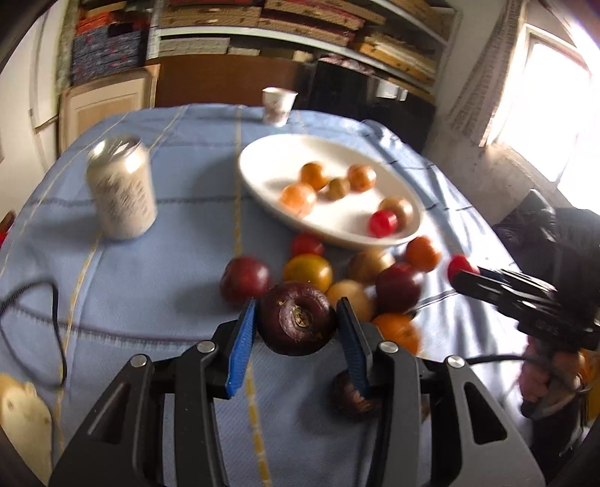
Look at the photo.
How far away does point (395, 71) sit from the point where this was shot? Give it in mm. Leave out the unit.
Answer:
1097
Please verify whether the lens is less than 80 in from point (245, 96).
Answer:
yep
